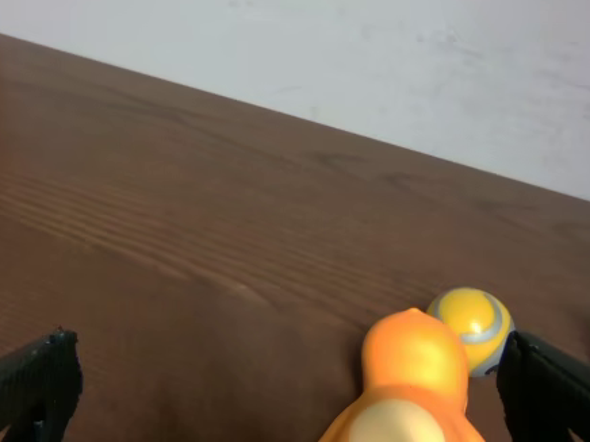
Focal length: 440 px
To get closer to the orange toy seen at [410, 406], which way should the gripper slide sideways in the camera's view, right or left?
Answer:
right
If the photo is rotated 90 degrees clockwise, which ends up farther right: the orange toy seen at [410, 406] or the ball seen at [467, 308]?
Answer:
the ball
